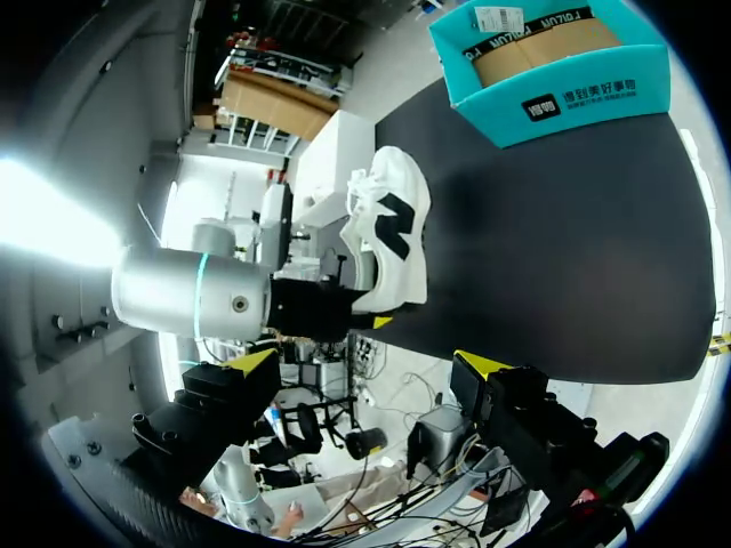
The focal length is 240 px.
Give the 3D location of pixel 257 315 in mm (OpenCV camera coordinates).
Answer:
(-115, 48, 232)

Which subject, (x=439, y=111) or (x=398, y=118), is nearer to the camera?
(x=439, y=111)

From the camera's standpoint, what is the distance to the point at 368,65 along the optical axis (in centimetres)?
241.7

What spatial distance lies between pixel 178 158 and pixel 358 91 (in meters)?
4.076

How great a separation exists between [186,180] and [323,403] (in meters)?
4.954

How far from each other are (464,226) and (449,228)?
0.124ft

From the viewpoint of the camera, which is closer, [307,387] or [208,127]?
[307,387]

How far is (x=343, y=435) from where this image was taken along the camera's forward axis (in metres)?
2.162

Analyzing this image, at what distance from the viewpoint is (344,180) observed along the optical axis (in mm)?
642

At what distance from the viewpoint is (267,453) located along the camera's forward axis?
1764mm

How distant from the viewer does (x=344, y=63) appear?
2.727 meters

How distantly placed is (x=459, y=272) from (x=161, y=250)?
0.483m

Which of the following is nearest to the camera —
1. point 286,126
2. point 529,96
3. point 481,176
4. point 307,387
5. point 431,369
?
point 529,96

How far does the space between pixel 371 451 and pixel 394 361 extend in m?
0.816

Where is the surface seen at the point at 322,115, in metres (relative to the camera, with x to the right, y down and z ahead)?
(-0.660, -2.270, 3.018)

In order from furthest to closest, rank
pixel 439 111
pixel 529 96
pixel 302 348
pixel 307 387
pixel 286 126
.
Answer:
pixel 286 126 > pixel 302 348 > pixel 307 387 > pixel 439 111 > pixel 529 96

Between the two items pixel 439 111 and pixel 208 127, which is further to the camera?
pixel 208 127

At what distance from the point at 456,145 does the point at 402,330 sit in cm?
45.5

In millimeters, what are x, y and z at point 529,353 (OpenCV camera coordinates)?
(268, 139, 318)

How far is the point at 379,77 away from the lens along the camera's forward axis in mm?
2183

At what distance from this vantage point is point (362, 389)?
1978 millimetres

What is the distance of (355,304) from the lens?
1.120 ft

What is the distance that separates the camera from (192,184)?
12.682 ft
